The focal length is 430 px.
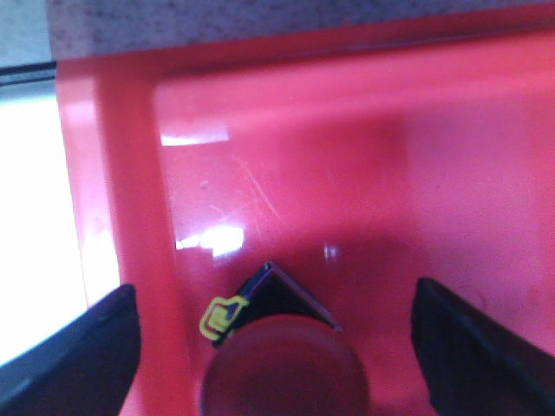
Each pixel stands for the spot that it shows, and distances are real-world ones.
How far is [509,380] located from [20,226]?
16.9cm

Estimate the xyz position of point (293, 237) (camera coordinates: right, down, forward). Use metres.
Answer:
(0.008, 0.016, 0.171)

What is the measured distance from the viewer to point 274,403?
0.092m

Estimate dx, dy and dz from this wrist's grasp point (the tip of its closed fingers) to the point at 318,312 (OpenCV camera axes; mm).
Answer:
(13, 10, 41)

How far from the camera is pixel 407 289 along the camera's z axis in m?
0.174

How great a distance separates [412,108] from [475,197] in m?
0.044

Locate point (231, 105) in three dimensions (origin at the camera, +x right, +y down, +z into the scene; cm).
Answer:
(-1.7, -3.7, 16.9)

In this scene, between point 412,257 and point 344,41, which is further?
point 412,257

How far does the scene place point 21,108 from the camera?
0.550 feet

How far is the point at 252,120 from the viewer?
170mm

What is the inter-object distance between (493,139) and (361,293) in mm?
82

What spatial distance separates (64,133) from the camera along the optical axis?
0.139m

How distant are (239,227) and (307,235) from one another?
2.7cm

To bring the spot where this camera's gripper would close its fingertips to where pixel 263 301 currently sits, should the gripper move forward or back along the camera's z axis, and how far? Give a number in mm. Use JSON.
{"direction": "forward", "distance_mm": 22}

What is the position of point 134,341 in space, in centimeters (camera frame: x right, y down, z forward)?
(-3.5, 3.6, 10.6)

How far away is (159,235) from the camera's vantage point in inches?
6.40

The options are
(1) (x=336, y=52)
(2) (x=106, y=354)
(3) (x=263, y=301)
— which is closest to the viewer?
(2) (x=106, y=354)

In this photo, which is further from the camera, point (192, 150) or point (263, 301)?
point (192, 150)

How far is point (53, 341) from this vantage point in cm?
8.3

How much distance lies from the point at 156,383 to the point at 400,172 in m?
0.121

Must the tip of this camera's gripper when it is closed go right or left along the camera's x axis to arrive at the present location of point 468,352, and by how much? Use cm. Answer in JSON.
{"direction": "right", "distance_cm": 3.6}

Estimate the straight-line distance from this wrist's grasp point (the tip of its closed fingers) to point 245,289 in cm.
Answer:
3.0

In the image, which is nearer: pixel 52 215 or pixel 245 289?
pixel 245 289

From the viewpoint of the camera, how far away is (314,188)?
0.172 m

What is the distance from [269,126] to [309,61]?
29mm

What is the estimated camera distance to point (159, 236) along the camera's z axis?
0.163 m

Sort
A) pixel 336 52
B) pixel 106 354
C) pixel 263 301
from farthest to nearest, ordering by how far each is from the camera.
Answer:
pixel 336 52
pixel 263 301
pixel 106 354
